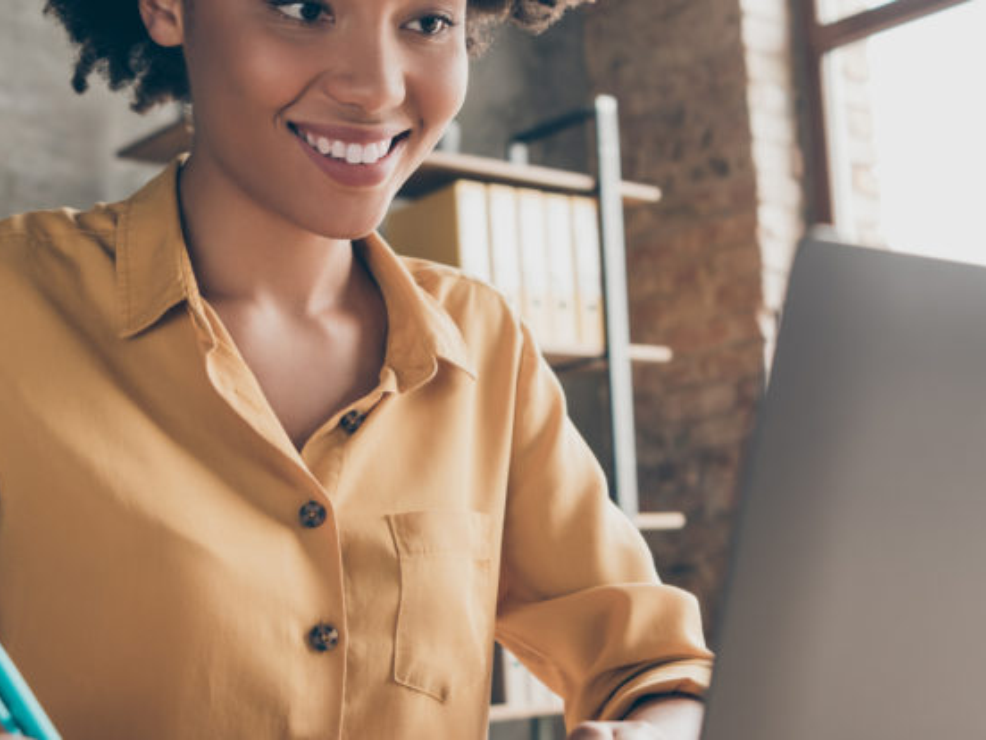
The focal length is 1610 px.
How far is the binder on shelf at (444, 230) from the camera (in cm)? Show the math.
Endpoints: (382, 230), (488, 230)
Real span ≈ 21.3 cm
Span in pixels = 488 − 382 = 106 px
Distance = focal length × real span / span in pixels = 1610 × 21.3 / 106 = 323.5 cm
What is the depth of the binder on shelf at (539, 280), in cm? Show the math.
Endpoints: (524, 195), (546, 347)
Real span ≈ 31.9 cm
Span in pixels = √((546 − 524)² + (347 − 195)²) = 154 px
Distance = focal length × real span / span in pixels = 1610 × 31.9 / 154 = 333.5 cm
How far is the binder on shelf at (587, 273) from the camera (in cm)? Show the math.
Endpoints: (583, 197), (592, 351)
Real span ≈ 33.1 cm
Span in pixels = √((592 − 583)² + (351 − 197)²) = 154 px
Distance = focal length × real span / span in pixels = 1610 × 33.1 / 154 = 346.0 cm
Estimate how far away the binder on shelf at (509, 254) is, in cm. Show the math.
Endpoints: (506, 186), (516, 309)
Real span ≈ 25.2 cm
Span in pixels = √((516 − 506)² + (309 − 186)²) = 123 px
Distance = focal length × real span / span in pixels = 1610 × 25.2 / 123 = 329.9 cm
